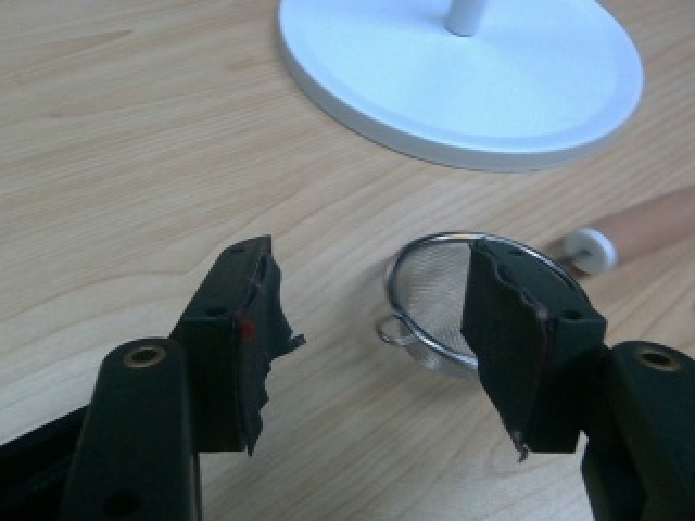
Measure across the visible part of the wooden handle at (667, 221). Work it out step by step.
Actual span: about 2.0 cm
Edges: (657, 197), (675, 240)
Span in pixels = sqrt((675 - 657)^2 + (240 - 197)^2) = 47 px
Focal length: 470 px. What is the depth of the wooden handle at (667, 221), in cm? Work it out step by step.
Distance = focal length * actual span / span in pixels = 470 * 2.0 / 47 = 20.0 cm
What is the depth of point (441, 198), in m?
0.213
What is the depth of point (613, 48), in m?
0.277
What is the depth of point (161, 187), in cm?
20.2
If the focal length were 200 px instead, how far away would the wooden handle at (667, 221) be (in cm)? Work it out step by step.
Distance = focal length * actual span / span in pixels = 200 * 2.0 / 47 = 8.5 cm
